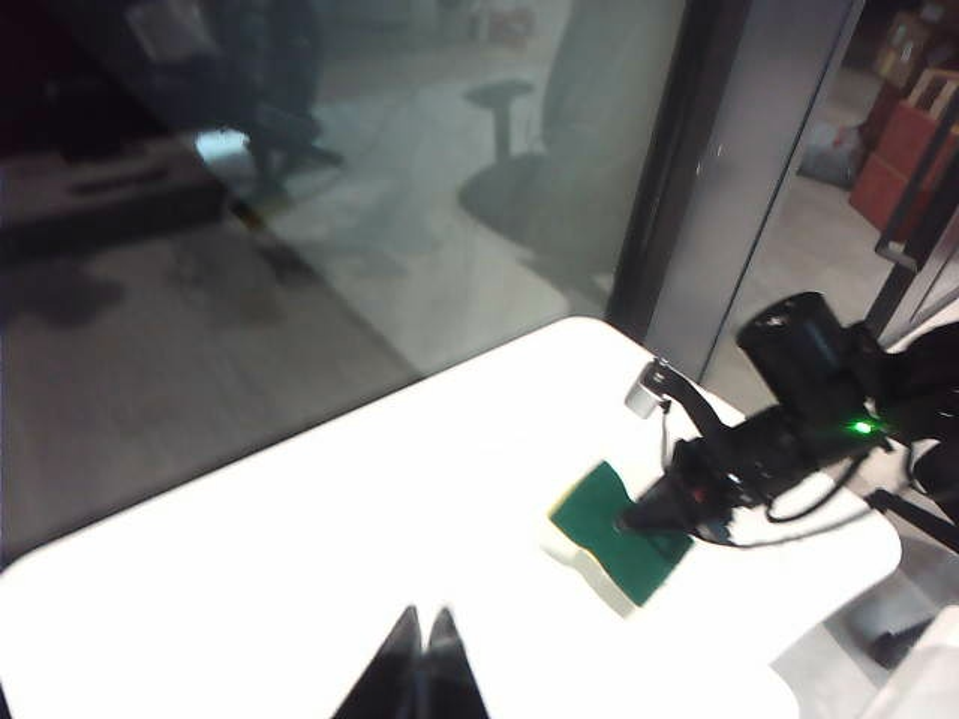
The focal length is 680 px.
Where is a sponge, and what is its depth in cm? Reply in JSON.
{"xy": [637, 562], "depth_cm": 54.8}
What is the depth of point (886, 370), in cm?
45.5
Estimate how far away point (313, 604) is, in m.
0.564
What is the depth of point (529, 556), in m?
0.622
